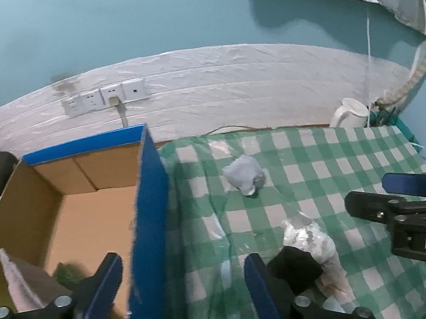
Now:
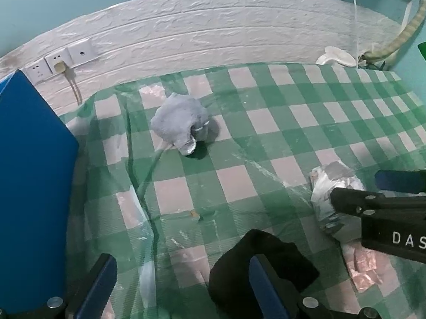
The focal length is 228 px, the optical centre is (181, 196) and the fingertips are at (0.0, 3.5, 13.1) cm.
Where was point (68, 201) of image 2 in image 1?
[164, 220]
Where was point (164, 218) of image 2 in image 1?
[234, 235]
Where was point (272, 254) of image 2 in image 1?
[295, 261]
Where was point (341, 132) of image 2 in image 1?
[346, 181]
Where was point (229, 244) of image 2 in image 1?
[273, 253]
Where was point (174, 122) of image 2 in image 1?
[242, 174]
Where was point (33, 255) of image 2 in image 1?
[156, 252]
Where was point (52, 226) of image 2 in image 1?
[162, 234]
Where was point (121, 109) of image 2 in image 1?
[197, 158]
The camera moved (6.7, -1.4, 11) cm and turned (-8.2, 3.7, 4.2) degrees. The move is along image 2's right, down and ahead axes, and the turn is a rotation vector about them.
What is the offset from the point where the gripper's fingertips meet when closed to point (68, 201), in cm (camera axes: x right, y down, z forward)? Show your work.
Same point in image 1: (164, 220)
Lens distortion: too large to triangulate
Depth ≈ 19.5 cm
Right of the camera ≈ -10.6 cm
Down from the camera ≈ 0.5 cm
From the fingertips = (right, down, depth) − fingertips = (-10.6, 0.5, 19.5) − (0.0, 3.5, 13.1) = (-10.6, -3.0, 6.4) cm
Between the fingers? no
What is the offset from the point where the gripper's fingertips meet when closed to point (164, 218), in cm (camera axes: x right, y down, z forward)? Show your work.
Same point in image 1: (234, 235)
Lens distortion: small
Corrected for the turn = (234, 235) rotated by (8.2, -3.7, -4.2) degrees = (220, 198)
Shift in x = 220 − 164 = 56 px
Pixels from centre = 220 − 181 = 39 px
Depth = (focal length × move right − pixels from centre × move ahead) / shift = (228 × 6.7 − 39 × 11) / 56 = (1527.6 − 429) / 56 = 1098.6 / 56 = 19.6 cm
Right of the camera = (x − centre x) × depth / focal length = (164 − 181) × 19.6 / 228 = -1.5 cm
Down from the camera = (y − centre y) × depth / focal length = (218 − 196) × 19.6 / 228 = 1.9 cm
From the fingertips = (right, down, depth) − fingertips = (-1.5, 1.9, 19.6) − (0.0, 3.5, 13.1) = (-1.5, -1.6, 6.5) cm
Between the fingers? no
